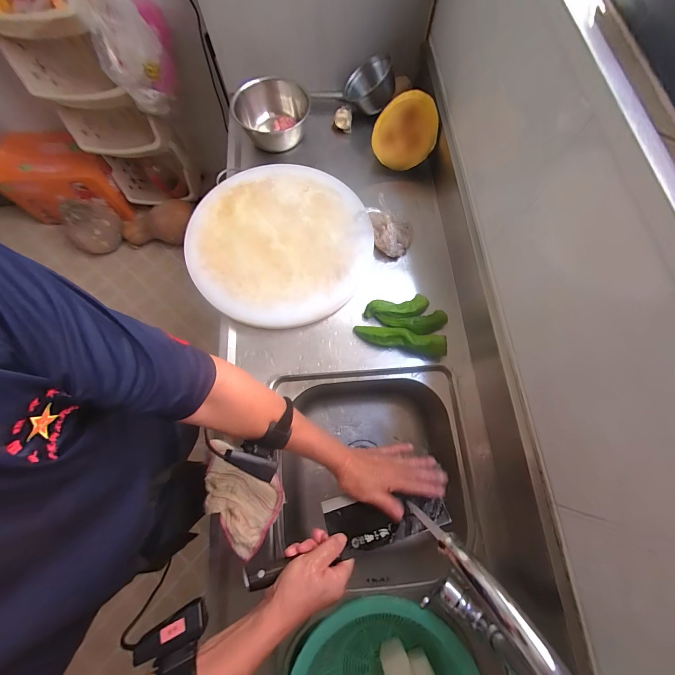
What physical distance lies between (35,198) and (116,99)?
2.334ft

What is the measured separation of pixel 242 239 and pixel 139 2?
101.5 cm

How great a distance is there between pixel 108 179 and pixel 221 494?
1.693m

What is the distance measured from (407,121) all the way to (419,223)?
0.721 ft

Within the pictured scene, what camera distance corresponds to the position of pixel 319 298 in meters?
0.622

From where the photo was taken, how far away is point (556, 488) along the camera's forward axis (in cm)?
43.7

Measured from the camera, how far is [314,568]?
37.2cm

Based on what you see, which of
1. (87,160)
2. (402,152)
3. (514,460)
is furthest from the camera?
(87,160)

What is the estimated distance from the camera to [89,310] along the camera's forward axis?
251 mm

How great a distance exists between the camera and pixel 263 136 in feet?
2.441

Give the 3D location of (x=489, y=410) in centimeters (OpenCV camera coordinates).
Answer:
(33.8, 16.2, 66.7)

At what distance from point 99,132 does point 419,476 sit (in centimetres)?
176.9

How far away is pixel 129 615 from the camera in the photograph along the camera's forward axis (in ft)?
1.273

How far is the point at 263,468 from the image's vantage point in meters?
0.415

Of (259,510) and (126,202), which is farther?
(126,202)

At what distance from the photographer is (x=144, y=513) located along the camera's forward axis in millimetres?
371

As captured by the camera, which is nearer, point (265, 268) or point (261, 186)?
point (265, 268)

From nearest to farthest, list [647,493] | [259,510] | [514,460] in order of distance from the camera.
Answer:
[647,493] → [259,510] → [514,460]

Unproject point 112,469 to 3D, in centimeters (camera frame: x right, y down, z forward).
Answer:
(-23.1, 13.6, 30.8)

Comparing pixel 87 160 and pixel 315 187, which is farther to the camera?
pixel 87 160

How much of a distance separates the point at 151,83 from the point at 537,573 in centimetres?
173.9

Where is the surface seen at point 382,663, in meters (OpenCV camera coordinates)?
(0.083, 0.605, 0.558)

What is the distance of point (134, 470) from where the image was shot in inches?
13.74
